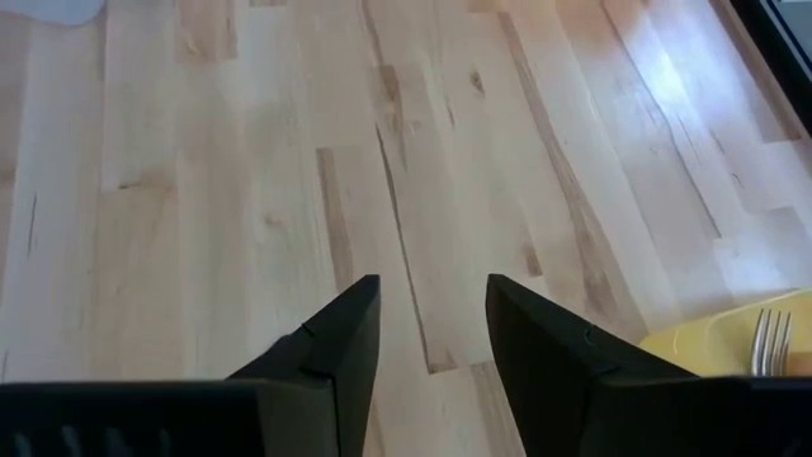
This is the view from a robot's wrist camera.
Along the gripper's own up/down axis, how far is the fork from the gripper's pointing line? No need to be exact.
Answer: Down by 11 centimeters.
Along the gripper frame's vertical axis, how far is the yellow tray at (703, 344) from where the gripper points? No need to be exact.
Answer: Down by 11 centimeters.
fingertips to the yellow tray, forward component along the gripper's pointing direction only? No need to be exact.
Answer: ~12 centimeters.
Where does the fork sit, left or right, with respect to the gripper?
Answer: Right.
